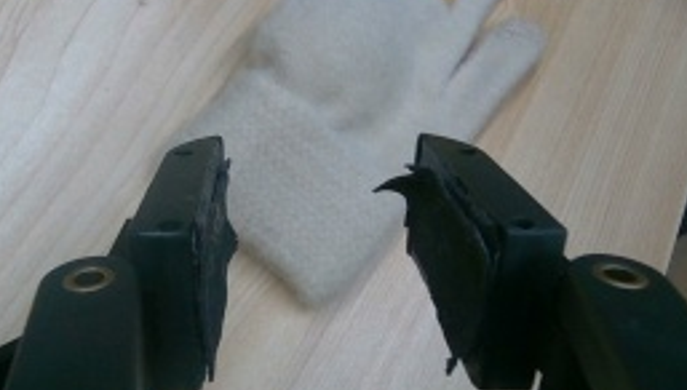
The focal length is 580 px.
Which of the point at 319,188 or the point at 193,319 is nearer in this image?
the point at 193,319

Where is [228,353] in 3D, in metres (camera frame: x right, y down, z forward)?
(-0.037, 0.051, 0.183)

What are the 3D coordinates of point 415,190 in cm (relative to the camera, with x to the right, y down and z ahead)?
(1.3, -0.1, 11.1)

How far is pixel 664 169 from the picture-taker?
0.27m

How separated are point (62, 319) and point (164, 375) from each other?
0.02 meters

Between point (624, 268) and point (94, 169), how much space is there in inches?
6.42

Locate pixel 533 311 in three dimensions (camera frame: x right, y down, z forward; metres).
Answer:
(0.026, 0.016, 0.083)

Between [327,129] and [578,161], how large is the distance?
12.1cm

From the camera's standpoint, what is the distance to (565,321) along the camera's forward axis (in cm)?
7.7

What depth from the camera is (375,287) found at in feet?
0.68

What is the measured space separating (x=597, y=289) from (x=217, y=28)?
0.19 metres

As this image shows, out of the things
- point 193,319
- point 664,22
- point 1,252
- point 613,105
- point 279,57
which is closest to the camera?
point 193,319

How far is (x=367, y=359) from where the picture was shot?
198mm

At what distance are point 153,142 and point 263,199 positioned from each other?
0.151 feet

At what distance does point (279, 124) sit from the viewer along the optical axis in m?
0.20

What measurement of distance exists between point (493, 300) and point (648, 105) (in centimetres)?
24.2

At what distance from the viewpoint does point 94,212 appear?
183mm

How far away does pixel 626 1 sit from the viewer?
0.30 m

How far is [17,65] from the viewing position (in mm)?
191

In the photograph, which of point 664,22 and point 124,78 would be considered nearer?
point 124,78

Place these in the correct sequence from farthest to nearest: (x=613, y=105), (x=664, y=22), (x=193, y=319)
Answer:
(x=664, y=22)
(x=613, y=105)
(x=193, y=319)

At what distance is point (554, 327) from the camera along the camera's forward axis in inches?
3.20
